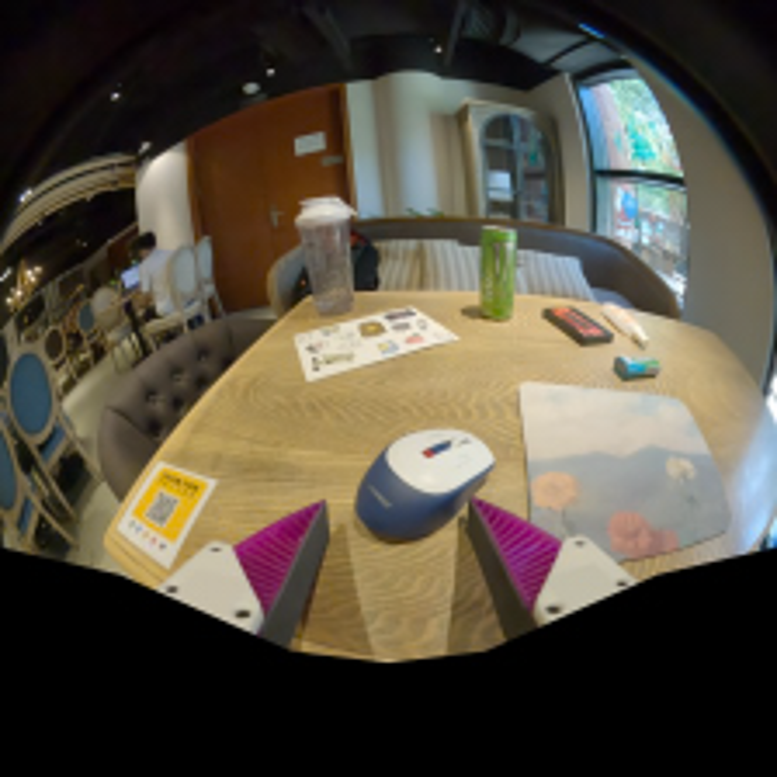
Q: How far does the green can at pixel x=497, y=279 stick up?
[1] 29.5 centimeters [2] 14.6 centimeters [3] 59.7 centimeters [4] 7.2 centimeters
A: 2
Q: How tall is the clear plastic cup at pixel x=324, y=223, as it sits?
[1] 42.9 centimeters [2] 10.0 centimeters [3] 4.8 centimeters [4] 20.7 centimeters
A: 4
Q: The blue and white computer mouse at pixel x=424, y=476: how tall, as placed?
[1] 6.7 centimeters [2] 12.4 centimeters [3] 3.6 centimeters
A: 3
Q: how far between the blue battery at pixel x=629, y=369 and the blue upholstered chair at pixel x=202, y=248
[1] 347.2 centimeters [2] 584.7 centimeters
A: 1
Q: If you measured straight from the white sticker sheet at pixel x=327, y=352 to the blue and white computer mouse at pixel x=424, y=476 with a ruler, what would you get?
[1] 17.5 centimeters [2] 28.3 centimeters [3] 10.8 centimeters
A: 2
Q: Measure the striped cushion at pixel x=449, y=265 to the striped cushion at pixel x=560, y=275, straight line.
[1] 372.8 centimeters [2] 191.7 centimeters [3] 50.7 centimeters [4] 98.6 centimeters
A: 3
